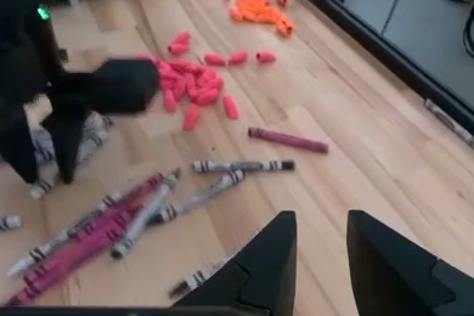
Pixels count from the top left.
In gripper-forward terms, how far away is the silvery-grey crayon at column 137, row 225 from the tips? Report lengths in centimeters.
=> Looks like 17 centimeters.
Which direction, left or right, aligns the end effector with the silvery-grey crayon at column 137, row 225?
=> For the silvery-grey crayon at column 137, row 225, it's left.
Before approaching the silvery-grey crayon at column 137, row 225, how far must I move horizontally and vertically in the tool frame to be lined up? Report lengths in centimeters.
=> Move 13 centimeters to the left and 10 centimeters down.
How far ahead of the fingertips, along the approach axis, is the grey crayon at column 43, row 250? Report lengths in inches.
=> Around 6 inches to go.
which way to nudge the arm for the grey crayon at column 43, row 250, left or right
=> Easy: left.
